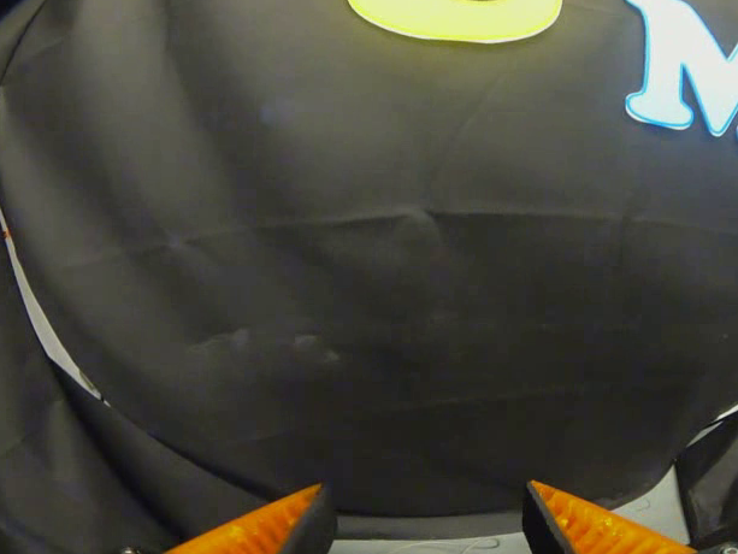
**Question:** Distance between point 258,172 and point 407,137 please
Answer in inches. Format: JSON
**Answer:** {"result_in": 7.7}

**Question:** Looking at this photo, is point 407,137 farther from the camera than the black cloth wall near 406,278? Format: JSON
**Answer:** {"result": false}

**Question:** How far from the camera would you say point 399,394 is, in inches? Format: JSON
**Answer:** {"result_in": 22.2}

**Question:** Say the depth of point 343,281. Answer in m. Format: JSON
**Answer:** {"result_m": 0.567}

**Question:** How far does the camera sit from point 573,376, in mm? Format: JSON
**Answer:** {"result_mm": 554}

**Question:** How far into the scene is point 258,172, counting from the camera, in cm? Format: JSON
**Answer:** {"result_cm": 48.3}

